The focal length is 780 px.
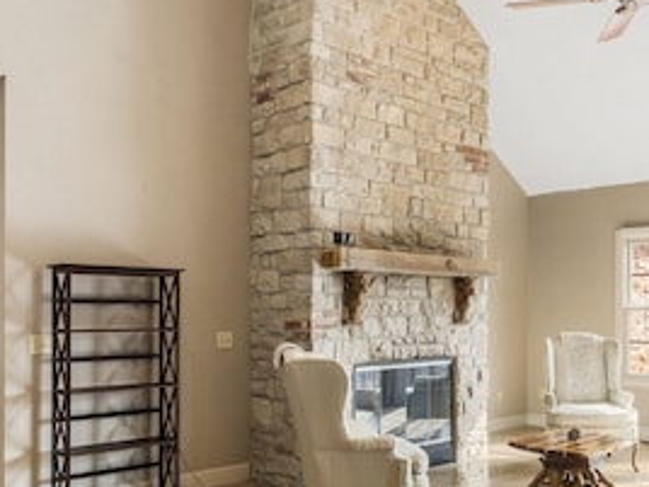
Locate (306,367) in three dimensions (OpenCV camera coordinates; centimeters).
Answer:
(-8, 69, 445)

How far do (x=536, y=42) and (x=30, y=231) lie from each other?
4082 millimetres

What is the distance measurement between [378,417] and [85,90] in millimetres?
2998

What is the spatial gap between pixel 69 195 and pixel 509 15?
3650 millimetres

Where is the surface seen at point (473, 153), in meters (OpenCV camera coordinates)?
(1.31, -0.78, 6.81)

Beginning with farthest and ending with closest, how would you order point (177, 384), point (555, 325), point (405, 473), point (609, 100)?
point (555, 325) → point (609, 100) → point (177, 384) → point (405, 473)

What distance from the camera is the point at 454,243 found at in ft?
21.6

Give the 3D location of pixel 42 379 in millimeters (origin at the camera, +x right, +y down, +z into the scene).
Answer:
(-1701, 866, 5346)

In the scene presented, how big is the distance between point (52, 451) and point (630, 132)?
5.33m

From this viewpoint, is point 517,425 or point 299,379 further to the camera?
point 517,425

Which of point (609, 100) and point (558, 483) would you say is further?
point (609, 100)

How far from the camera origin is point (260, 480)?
5.99m

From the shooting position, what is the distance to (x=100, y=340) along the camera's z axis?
18.5ft

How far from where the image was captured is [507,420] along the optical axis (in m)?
8.30

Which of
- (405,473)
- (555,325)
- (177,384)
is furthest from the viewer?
(555,325)

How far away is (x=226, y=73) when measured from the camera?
634 centimetres

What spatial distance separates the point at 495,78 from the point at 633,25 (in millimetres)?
1538

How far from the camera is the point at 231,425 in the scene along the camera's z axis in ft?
20.0

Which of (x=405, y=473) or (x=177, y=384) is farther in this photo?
(x=177, y=384)

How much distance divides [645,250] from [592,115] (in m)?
1.63

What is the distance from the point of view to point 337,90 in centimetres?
599

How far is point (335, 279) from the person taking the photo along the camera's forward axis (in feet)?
19.1

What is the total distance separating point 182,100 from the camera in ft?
20.1
